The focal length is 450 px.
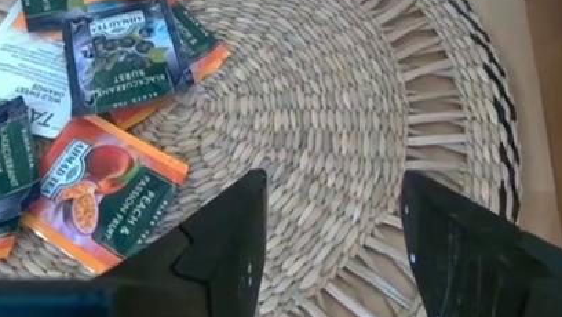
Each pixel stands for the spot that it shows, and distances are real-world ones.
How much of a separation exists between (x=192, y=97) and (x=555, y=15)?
215mm

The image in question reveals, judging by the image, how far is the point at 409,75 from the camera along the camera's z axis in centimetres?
26.4

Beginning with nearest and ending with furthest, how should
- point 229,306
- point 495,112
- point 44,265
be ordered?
point 229,306 < point 44,265 < point 495,112

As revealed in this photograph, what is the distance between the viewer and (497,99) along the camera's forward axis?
256mm

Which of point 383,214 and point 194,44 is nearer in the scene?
point 383,214

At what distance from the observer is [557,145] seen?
236 mm

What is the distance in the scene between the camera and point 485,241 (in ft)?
0.239

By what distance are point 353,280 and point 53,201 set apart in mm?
154

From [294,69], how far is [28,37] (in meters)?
0.160

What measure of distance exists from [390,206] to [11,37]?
0.787 feet

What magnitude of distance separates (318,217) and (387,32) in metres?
0.128

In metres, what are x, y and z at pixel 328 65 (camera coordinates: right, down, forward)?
(0.029, -0.056, 0.266)

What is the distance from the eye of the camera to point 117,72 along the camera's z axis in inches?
9.84

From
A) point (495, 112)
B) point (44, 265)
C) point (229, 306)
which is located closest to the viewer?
point (229, 306)

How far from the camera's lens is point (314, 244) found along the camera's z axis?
22.5 centimetres

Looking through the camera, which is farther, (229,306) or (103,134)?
(103,134)

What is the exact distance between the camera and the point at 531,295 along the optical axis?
6.1cm

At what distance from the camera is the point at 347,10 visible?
0.282 metres

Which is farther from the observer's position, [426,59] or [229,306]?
[426,59]

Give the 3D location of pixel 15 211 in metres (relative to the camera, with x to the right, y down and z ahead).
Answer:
(-0.129, 0.026, 0.222)

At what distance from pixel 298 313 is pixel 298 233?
0.037 m

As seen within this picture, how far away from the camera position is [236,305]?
77 mm

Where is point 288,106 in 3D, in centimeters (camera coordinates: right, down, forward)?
(0.5, -3.0, 25.6)
